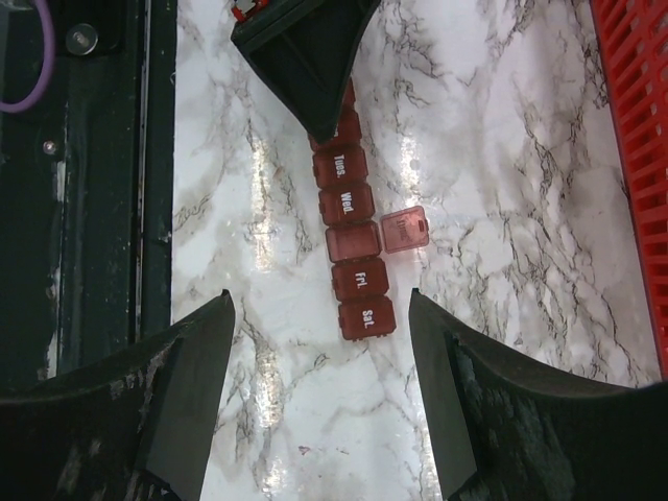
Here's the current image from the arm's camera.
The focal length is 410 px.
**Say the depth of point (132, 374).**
Around 81 mm

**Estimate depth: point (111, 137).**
Around 358 mm

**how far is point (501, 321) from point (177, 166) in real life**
Around 292 mm

